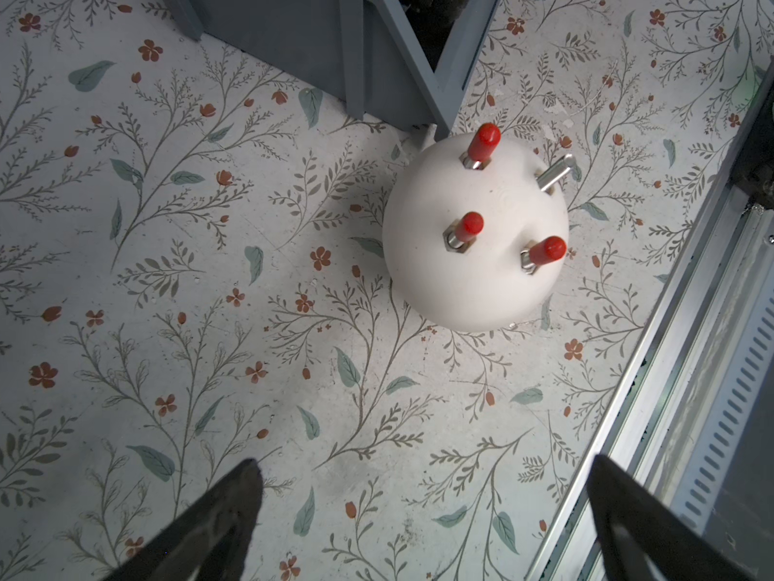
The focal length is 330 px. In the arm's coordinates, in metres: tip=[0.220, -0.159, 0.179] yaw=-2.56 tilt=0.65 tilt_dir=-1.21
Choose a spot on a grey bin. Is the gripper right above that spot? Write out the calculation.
Grey bin: pixel (347, 45)
Where the gripper would land: (384, 392)
Gap right in the image ≈ -0.033 m
Gap up in the image ≈ 0.208 m
Image right, in the arm's axes = (cos(yaw), sin(yaw)) = (cos(-2.56), sin(-2.56)) = (-0.836, -0.549)
Image up, in the arm's axes = (-sin(yaw), cos(yaw)) = (0.549, -0.836)
Move = gap right * image right + gap up * image up = -0.033 * (-0.836, -0.549) + 0.208 * (0.549, -0.836) = (0.142, -0.156) m
Goal = tip + move = (0.220, -0.159) + (0.142, -0.156) = (0.362, -0.315) m
Length of the move = sqrt(0.142^2 + (-0.156)^2) = 0.211 m
Lined up (within 0.02 m)? 0.211 >= 0.02, so no
